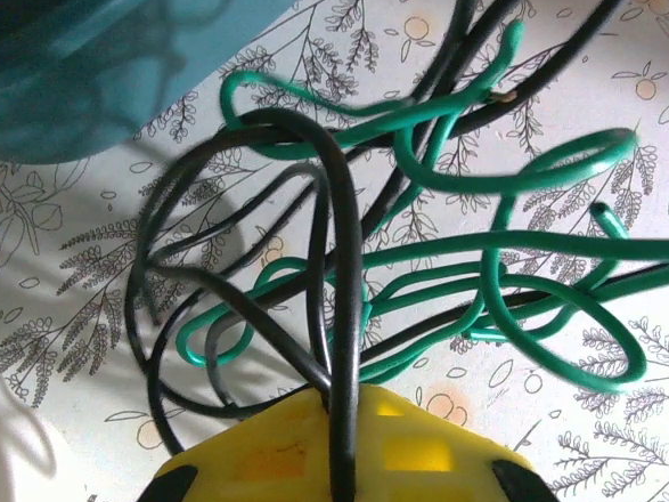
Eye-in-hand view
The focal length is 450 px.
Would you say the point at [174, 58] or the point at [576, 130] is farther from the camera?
point at [576, 130]
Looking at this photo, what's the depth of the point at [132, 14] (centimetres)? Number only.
8.8
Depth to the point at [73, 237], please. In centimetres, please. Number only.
13.5
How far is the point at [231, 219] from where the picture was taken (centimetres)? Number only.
14.1
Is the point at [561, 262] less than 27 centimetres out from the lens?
Yes
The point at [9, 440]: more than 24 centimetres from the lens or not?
No
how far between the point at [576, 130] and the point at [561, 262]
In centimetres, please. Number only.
4.9
